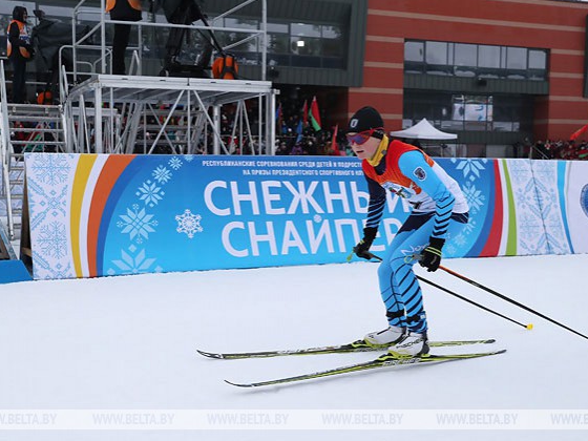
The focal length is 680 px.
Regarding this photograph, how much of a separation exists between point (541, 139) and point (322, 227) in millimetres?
34583

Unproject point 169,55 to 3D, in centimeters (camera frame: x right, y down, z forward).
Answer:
(-192, -255, 1053)

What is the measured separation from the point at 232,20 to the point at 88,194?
26.2 meters

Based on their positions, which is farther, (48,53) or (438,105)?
(438,105)

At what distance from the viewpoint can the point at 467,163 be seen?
1070 centimetres

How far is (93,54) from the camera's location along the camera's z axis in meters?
26.8

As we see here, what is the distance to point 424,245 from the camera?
15.8 ft

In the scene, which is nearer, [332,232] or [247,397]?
[247,397]

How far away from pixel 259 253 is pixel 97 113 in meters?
3.08

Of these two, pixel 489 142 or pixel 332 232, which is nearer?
pixel 332 232

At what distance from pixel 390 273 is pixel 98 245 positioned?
4.71 m

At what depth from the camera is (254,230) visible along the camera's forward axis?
30.4ft

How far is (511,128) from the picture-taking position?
4083cm

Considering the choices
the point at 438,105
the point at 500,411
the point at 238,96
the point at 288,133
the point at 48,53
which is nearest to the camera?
the point at 500,411

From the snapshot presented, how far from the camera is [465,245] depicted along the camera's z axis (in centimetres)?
1039

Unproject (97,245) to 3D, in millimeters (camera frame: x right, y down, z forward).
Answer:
(-2412, 302, 8408)

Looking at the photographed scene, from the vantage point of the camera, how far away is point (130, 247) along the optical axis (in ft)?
28.1

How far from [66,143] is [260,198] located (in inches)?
158

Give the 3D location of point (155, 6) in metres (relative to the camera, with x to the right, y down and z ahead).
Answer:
(-2.04, -3.15, 10.08)

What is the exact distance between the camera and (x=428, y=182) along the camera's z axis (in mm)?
4519

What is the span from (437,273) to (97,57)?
1970 cm

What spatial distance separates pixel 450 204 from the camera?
4569 mm

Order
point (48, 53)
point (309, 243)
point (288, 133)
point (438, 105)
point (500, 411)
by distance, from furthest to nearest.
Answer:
point (438, 105) > point (288, 133) > point (48, 53) > point (309, 243) > point (500, 411)
